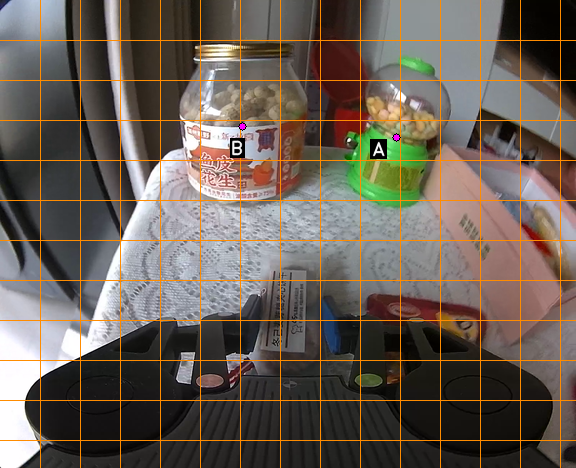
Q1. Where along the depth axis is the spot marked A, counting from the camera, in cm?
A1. The depth is 23.1 cm.

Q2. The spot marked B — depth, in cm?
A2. Somewhere near 19.2 cm.

